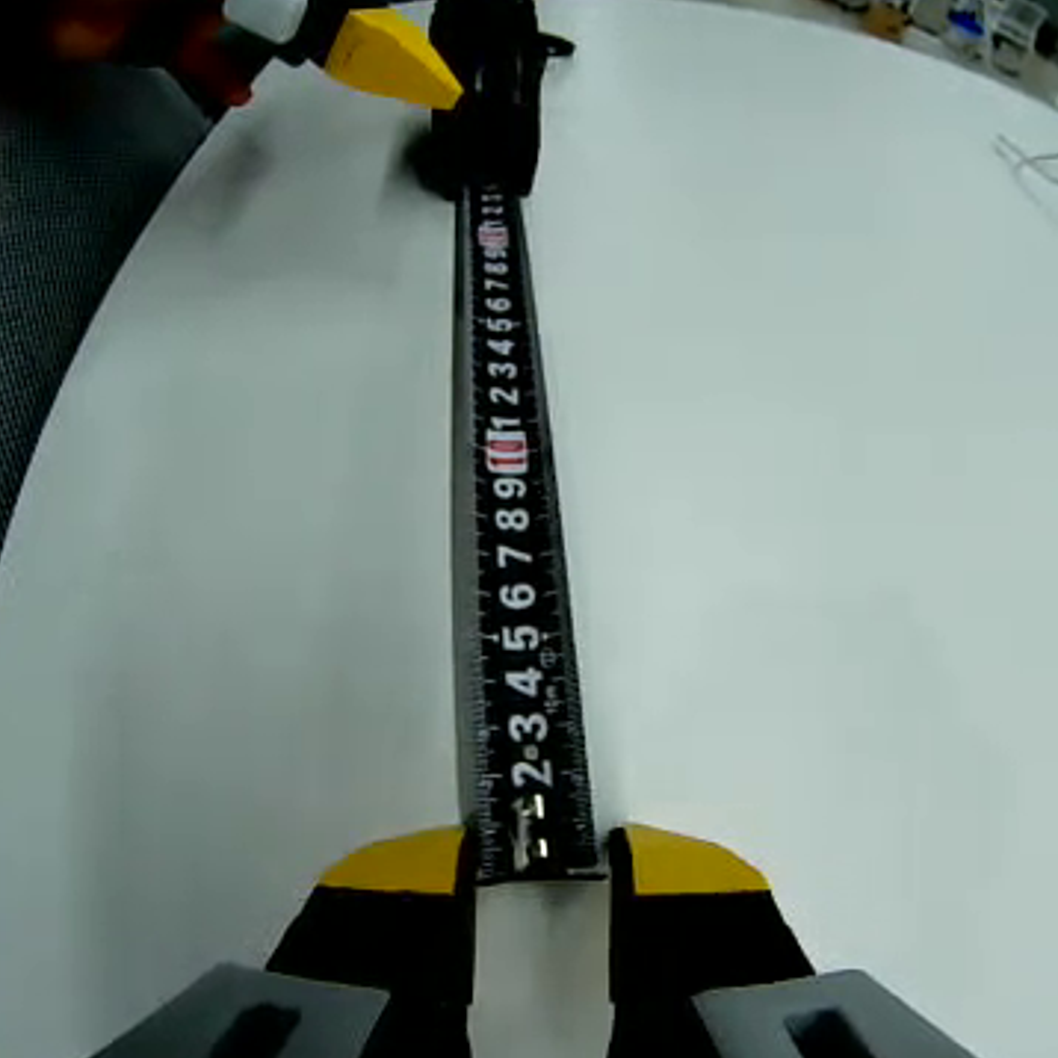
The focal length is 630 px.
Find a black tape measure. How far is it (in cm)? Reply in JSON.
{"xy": [521, 713], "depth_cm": 12.6}
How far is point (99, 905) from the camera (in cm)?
10.3
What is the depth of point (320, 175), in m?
0.240
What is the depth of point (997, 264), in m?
0.218
